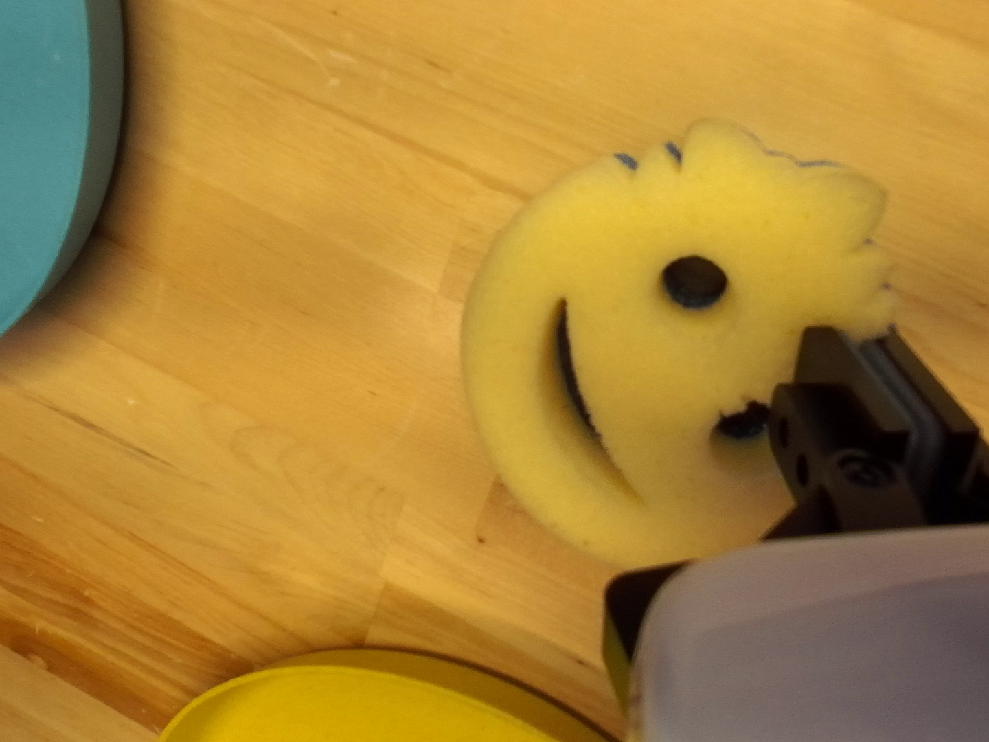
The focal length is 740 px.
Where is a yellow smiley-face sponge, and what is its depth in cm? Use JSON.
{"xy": [665, 372], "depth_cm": 16.4}
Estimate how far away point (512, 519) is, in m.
0.23
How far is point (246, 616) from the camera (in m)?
0.28
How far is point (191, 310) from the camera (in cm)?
24.0
